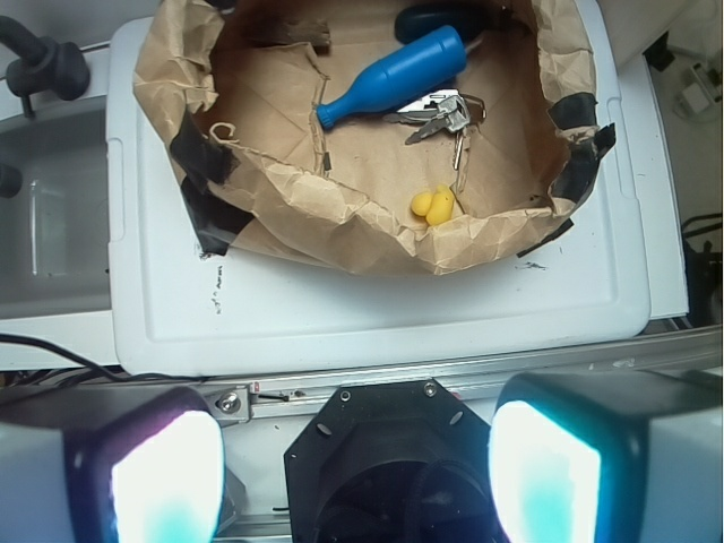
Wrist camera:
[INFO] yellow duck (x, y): column 432, row 206
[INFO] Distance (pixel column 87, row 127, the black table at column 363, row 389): Not in frame.
